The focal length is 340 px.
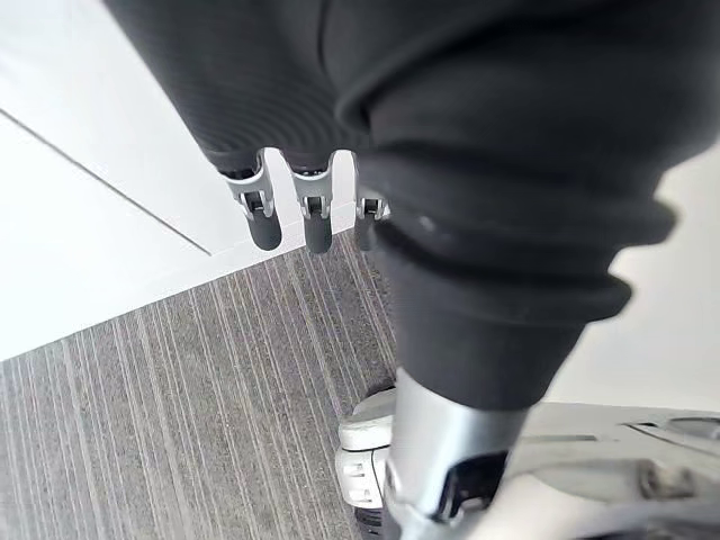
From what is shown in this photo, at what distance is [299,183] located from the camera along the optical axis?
0.580 ft

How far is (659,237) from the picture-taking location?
65mm

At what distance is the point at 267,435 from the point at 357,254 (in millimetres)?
319

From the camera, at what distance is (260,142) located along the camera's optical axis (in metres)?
0.091

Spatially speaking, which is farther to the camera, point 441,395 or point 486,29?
point 441,395

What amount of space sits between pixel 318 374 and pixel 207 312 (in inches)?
8.71

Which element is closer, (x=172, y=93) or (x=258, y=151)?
(x=172, y=93)

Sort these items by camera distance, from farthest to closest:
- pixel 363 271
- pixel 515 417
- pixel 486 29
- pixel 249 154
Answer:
1. pixel 363 271
2. pixel 249 154
3. pixel 515 417
4. pixel 486 29

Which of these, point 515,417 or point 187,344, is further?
point 187,344

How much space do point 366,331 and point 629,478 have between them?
0.429m

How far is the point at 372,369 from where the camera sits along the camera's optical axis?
53.0cm

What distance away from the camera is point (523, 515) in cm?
11.1

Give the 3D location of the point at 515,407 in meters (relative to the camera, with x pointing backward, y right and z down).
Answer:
(-0.062, 0.026, 0.023)

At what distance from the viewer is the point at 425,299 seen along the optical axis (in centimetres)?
6.2

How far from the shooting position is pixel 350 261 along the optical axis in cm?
56.2

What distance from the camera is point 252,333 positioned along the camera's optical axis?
565 millimetres

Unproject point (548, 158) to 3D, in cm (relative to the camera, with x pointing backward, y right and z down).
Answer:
(-4.8, 2.5, -1.7)

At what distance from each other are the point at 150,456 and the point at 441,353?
65.7 centimetres

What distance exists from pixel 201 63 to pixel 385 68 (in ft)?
0.128

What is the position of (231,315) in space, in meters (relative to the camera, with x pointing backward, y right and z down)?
(-0.575, -0.235, 0.059)

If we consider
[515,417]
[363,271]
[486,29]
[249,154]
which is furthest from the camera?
[363,271]

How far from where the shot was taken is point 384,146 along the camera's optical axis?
58 millimetres

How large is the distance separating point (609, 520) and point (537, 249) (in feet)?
0.375
